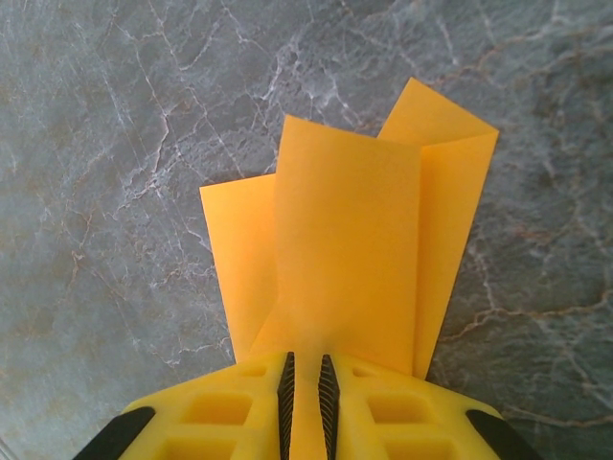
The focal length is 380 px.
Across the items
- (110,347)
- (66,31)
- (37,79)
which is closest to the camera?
(66,31)

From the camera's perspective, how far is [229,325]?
0.363 ft

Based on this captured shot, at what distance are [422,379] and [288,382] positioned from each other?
0.029m

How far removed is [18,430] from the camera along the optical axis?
1.218 ft

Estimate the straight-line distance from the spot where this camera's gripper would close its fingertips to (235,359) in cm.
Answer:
3.4

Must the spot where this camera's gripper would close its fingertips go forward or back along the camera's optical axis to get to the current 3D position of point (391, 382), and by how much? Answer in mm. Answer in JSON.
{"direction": "back", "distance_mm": 22}

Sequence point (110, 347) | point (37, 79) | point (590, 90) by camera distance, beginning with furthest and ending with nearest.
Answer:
point (110, 347) → point (37, 79) → point (590, 90)

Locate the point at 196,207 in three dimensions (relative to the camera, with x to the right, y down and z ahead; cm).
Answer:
(-3.3, -0.6, 10.9)

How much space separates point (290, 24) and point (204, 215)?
5.6cm

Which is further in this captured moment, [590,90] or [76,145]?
[76,145]

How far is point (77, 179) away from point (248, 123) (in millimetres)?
104

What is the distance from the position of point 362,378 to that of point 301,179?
43 millimetres

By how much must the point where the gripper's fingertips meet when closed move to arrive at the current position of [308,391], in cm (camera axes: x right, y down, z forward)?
(-0.1, 0.7, 0.1)

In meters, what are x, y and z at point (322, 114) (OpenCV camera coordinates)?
(0.002, -0.023, 0.077)

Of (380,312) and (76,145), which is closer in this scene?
(380,312)

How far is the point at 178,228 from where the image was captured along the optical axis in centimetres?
11.7

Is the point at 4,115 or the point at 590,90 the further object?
the point at 4,115

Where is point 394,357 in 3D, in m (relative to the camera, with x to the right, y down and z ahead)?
(0.017, 0.027, 0.078)

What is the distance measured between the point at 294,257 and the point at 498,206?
0.045 m

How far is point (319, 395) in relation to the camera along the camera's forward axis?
0.091 metres

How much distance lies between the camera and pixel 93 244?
0.159m

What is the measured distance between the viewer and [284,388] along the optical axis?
80 mm

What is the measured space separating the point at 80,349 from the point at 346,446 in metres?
0.195

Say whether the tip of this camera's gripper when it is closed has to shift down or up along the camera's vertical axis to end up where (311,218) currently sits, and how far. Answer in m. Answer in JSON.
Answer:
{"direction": "up", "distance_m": 0.037}

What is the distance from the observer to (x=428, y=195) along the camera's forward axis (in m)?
0.066

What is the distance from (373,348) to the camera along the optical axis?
0.080 metres

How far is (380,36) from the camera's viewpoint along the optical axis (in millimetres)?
66
